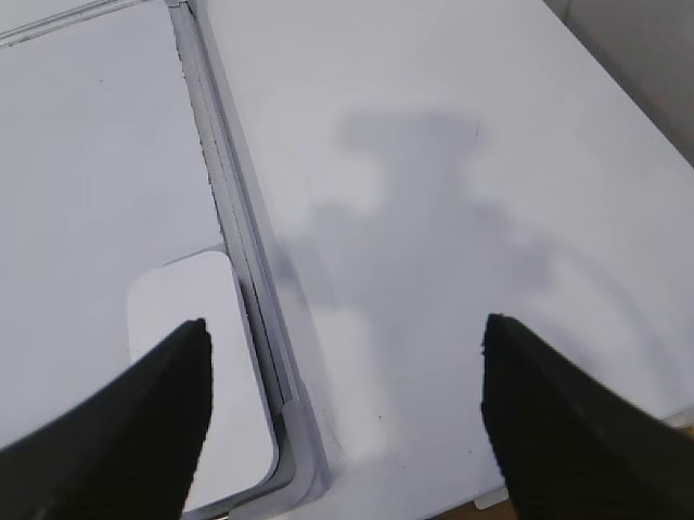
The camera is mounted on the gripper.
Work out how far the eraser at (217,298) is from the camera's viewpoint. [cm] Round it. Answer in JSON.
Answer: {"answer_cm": 32}
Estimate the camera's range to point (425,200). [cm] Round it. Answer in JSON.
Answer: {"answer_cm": 35}
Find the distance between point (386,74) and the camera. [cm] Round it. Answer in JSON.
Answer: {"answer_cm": 41}
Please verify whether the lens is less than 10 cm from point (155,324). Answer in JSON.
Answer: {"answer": false}
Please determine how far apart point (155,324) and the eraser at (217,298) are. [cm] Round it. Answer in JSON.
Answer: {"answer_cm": 4}
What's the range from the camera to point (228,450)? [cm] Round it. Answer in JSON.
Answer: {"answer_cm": 26}
